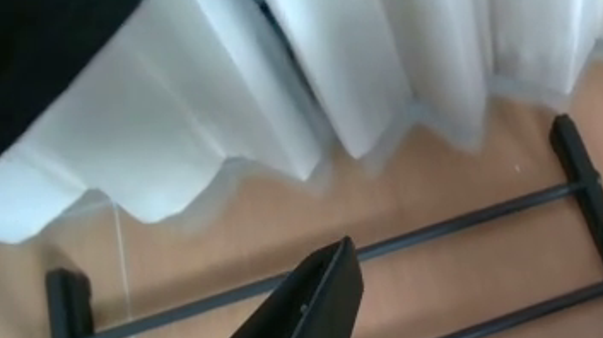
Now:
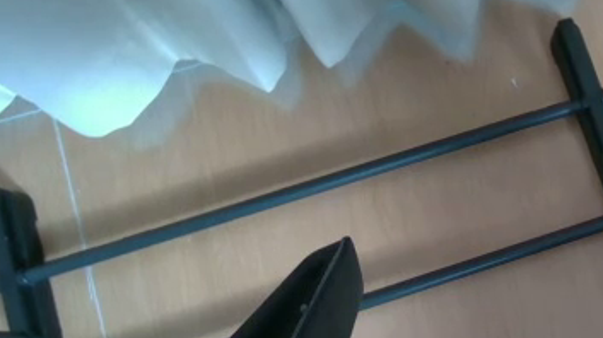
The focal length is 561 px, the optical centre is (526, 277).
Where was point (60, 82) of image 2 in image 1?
[129, 175]
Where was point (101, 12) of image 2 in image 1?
[170, 118]
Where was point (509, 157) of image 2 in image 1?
[515, 233]
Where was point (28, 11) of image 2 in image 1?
[114, 118]
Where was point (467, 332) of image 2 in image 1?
out of view
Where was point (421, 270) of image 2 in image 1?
[434, 335]
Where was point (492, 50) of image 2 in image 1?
[498, 143]
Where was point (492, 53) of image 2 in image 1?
[498, 145]
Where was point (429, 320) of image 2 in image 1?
out of view
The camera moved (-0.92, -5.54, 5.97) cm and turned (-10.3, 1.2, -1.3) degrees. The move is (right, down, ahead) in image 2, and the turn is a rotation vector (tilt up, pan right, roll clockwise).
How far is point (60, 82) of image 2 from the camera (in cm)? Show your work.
Match in image 1: (129, 175)
Lens distortion: small
With the camera's turn undone = (129, 175) rotated by (10.3, -1.2, 1.3) degrees = (93, 54)
Disparity in x = 93 - 60 = 33 px
Pixels from centre = 93 - 526 = -433 px
Depth = (focal length · move right - pixels from centre · move ahead) / disparity = (561 · (-0.92) - (-433) · 5.97) / 33 = (-516.12 - (-2585.01)) / 33 = 2068.89 / 33 = 62.7 cm
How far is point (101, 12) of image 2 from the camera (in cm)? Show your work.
Match in image 1: (170, 118)
Lens distortion: small
With the camera's turn undone = (170, 118) rotated by (10.3, -1.2, 1.3) degrees = (131, -11)
Disparity in x = 131 - 101 = 30 px
Pixels from centre = 131 - 526 = -395 px
Depth = (focal length · move right - pixels from centre · move ahead) / disparity = (561 · (-0.92) - (-395) · 5.97) / 30 = (-516.12 - (-2358.15)) / 30 = 1842.03 / 30 = 61.4 cm
